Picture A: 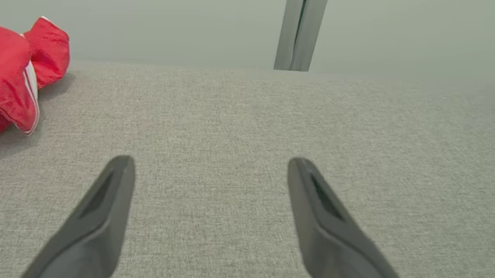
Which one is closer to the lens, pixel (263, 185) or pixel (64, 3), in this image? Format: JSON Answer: {"result": "pixel (263, 185)"}
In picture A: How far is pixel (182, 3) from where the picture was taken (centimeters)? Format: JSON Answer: {"result_cm": 69.3}
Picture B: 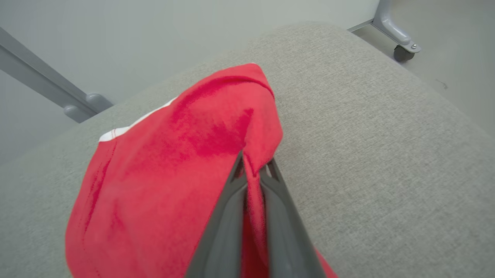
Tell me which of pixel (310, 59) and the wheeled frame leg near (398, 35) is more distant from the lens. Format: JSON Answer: {"result": "wheeled frame leg near (398, 35)"}
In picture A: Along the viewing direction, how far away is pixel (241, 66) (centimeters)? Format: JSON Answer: {"result_cm": 78.2}
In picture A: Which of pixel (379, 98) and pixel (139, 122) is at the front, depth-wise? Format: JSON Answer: {"result": "pixel (139, 122)"}
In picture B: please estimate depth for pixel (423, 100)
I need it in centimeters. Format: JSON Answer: {"result_cm": 18.8}
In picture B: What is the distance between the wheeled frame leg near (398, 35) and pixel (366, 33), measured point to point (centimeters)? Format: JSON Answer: {"result_cm": 11.3}
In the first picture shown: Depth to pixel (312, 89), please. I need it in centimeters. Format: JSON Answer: {"result_cm": 43.1}
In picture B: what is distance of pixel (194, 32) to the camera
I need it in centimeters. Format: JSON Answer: {"result_cm": 48.1}
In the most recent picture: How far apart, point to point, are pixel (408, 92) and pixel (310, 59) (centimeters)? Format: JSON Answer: {"result_cm": 11.1}
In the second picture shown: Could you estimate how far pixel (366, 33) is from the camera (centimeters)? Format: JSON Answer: {"result_cm": 74.7}
